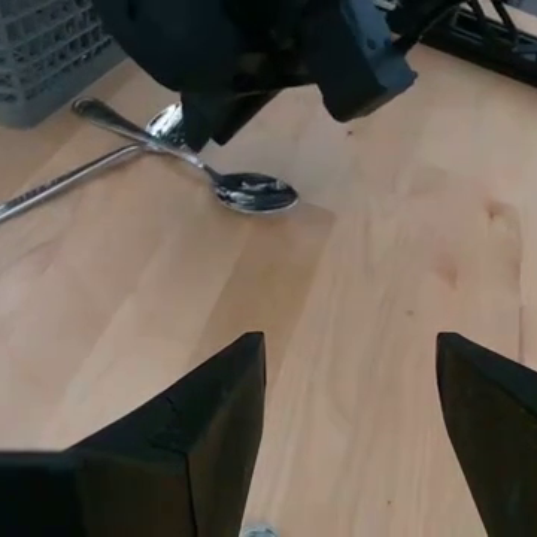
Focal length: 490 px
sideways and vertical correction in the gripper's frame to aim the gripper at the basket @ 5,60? It's 0.194 metres left and 0.078 metres up.
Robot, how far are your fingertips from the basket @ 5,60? I'd put it at 0.301 metres.
